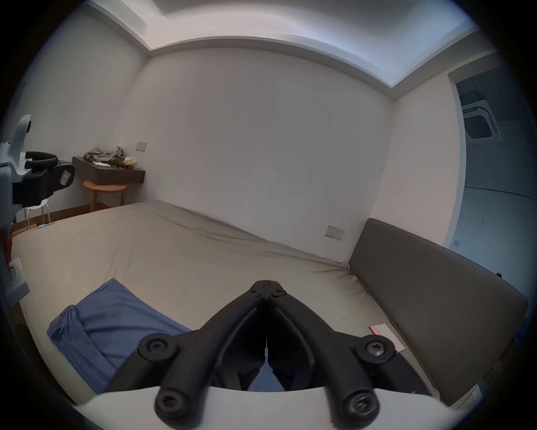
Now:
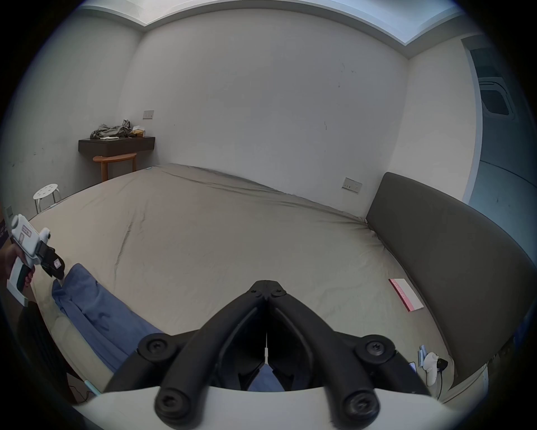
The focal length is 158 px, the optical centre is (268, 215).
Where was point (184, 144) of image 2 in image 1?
[172, 183]
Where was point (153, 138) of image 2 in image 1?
[143, 172]
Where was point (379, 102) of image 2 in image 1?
[363, 149]
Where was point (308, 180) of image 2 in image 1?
[291, 229]
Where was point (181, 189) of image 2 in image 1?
[166, 234]
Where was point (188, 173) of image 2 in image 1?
[175, 215]
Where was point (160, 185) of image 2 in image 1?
[146, 227]
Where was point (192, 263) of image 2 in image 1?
[176, 319]
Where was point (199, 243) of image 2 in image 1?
[182, 298]
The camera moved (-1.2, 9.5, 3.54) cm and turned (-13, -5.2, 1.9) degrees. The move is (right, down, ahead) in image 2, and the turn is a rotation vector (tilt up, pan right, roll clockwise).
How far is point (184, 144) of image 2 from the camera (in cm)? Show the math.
Same point in image 1: (172, 183)
Lens distortion: too large to triangulate
Estimated depth: about 129.1 cm
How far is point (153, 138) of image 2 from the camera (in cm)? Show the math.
Same point in image 1: (143, 172)
Lens distortion: too large to triangulate
Estimated depth: about 125.7 cm
